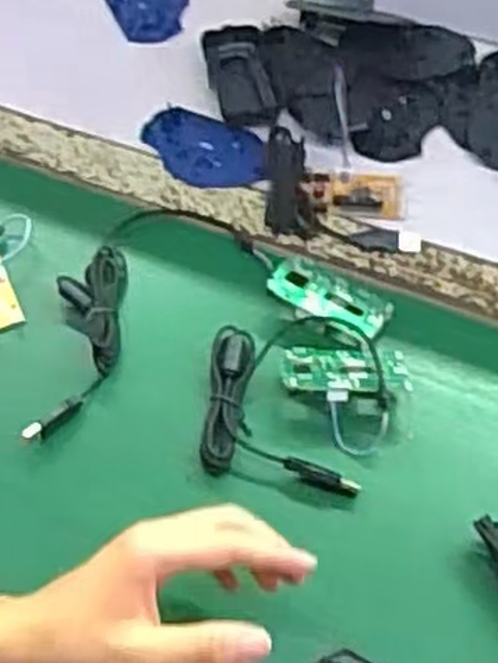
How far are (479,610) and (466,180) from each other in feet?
1.130

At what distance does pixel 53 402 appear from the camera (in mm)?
622

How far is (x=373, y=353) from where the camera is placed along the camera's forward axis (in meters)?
0.628

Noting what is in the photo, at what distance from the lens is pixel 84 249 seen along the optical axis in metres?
0.699

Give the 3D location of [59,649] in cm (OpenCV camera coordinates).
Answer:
(-8.9, 15.0, 43.9)

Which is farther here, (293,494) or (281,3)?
(281,3)

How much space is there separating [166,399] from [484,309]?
227 millimetres

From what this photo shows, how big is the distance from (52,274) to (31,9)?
0.341m

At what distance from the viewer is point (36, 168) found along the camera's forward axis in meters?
0.763

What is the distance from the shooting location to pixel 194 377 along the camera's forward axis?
63.1 centimetres

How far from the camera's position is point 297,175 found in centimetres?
75.2

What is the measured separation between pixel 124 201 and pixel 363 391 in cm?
25.2

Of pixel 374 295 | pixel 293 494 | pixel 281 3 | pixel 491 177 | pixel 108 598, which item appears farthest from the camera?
pixel 281 3

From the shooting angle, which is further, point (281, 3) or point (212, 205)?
point (281, 3)

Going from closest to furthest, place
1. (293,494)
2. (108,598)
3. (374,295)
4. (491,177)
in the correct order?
(108,598)
(293,494)
(374,295)
(491,177)

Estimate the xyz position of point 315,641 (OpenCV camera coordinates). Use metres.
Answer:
(0.037, 0.171, 0.528)

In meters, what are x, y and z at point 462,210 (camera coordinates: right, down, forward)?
(0.156, -0.089, 0.735)

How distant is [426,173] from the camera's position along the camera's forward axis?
762 millimetres

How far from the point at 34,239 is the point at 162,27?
282 millimetres

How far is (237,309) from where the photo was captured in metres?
0.662

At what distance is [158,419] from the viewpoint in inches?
24.27

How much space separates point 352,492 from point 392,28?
1.476 ft

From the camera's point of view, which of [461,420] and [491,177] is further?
[491,177]
